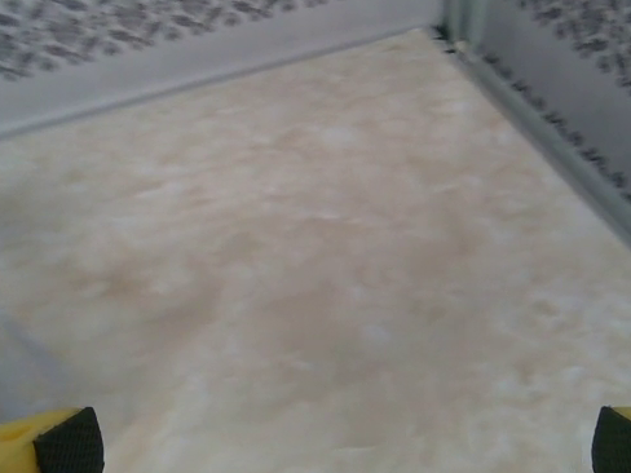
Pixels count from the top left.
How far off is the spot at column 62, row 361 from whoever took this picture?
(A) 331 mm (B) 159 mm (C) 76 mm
A
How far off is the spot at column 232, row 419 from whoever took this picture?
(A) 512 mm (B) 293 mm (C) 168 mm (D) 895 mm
B
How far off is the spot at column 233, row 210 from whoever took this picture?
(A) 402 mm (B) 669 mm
A
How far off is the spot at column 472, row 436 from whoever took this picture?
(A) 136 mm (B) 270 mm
B
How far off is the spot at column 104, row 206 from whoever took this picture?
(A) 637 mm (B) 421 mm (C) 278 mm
B
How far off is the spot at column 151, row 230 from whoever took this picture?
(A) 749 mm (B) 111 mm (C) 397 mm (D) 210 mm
C
